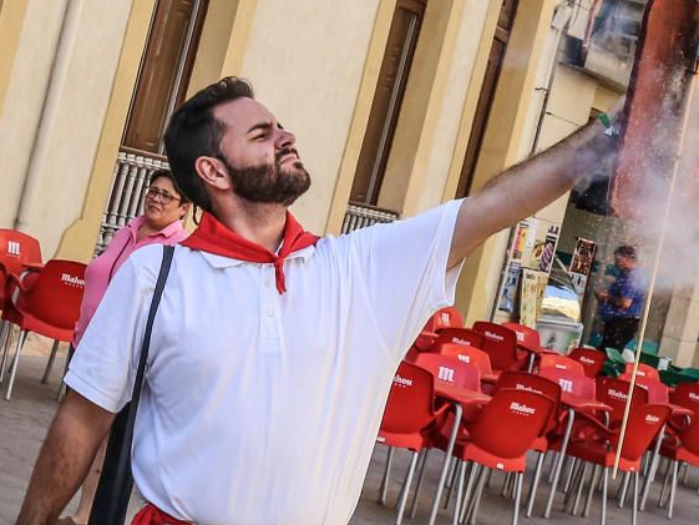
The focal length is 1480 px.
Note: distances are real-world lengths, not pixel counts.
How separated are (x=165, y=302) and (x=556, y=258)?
17928 mm

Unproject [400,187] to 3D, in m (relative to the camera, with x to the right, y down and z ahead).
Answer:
(0.58, -0.85, 16.96)

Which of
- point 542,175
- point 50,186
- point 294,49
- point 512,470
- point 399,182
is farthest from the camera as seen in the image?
point 399,182

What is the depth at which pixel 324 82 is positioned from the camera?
1477 cm

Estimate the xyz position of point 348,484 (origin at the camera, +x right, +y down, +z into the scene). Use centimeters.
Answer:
(0, 42, 281)

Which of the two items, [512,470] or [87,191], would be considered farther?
[87,191]

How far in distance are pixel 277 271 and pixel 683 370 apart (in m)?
15.8

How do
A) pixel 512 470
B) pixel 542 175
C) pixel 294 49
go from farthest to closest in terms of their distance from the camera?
1. pixel 294 49
2. pixel 512 470
3. pixel 542 175

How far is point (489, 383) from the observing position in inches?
453

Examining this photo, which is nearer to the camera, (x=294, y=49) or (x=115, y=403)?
(x=115, y=403)

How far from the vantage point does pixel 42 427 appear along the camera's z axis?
9.24 m

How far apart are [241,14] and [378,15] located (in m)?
2.28

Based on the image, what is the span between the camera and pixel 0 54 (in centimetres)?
1111

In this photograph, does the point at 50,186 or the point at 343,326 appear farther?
the point at 50,186

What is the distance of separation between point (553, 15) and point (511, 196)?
54.9 feet

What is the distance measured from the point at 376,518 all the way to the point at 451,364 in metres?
1.40

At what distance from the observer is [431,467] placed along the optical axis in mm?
12347

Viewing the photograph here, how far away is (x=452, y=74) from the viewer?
17.2 m

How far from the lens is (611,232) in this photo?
3.35 m

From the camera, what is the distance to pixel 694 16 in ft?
9.35

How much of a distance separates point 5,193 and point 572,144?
31.0 ft

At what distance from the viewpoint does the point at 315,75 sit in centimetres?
1461

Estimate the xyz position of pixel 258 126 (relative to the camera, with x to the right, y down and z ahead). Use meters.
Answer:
(-0.18, -0.26, 2.87)
